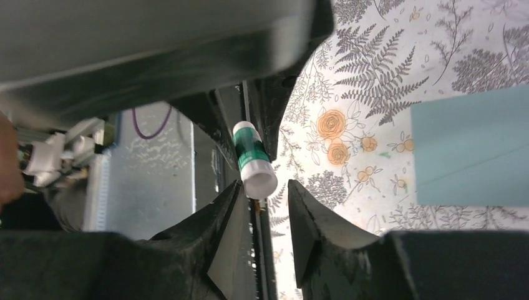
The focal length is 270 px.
Range to the glue stick (mm)? A rough figure will do. Number only.

149

How far ahead of the fingertips is the envelope, measured along the gripper's pointing direction (mm)? A rough figure will do. Number only.

105

Tell me the sideways offset of the envelope relative to the end effector. Report lengths in mm. A rough figure will do.

201 to the right

